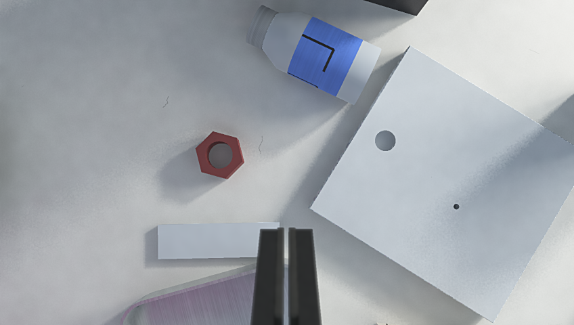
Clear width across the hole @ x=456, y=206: 4mm
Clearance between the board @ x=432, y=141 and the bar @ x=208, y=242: 25mm
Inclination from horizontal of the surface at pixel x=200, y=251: 0°
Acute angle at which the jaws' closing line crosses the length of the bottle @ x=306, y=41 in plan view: 25°
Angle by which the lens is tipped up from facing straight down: 3°
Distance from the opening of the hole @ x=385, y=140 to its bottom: 8mm
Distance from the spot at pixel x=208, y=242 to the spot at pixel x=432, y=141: 187mm
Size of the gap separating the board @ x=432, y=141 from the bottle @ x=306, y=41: 12mm
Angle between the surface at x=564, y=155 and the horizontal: 0°
